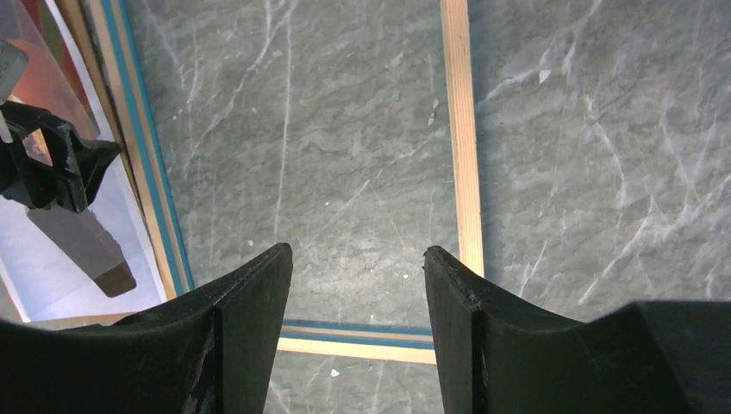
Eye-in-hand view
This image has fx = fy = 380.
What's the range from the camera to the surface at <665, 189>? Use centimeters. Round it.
It's roughly 26 cm from the lens.
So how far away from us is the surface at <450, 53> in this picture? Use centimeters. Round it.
27 cm or so.
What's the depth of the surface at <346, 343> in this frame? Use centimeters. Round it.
Its depth is about 36 cm.
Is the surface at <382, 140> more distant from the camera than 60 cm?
Nope
